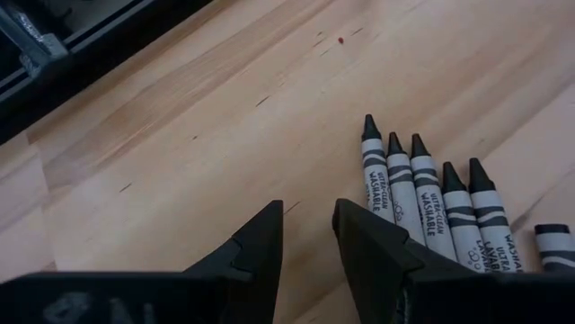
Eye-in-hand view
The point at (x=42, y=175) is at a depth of 15.4 centimetres.
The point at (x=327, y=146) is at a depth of 12.6 centimetres.
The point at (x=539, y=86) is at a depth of 11.8 centimetres.
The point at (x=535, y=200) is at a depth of 10.2 centimetres.
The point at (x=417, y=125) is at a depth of 12.2 centimetres.
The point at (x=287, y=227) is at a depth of 11.4 centimetres.
